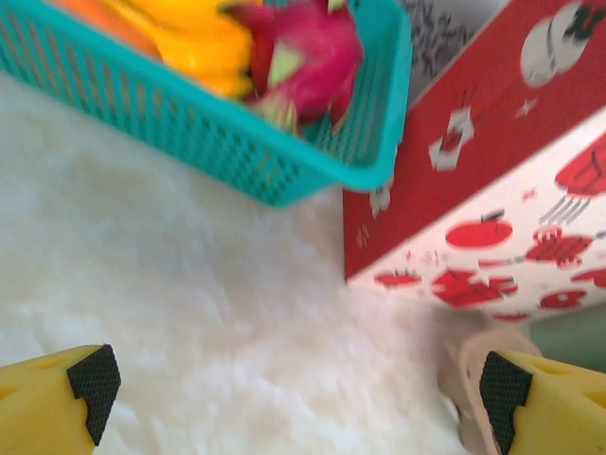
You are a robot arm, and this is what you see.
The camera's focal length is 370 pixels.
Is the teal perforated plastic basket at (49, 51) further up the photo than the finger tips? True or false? True.
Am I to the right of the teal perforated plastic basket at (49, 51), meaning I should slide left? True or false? True.
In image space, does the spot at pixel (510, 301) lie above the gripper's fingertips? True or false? True.
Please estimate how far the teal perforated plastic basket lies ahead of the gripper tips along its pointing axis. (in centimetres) 17.1
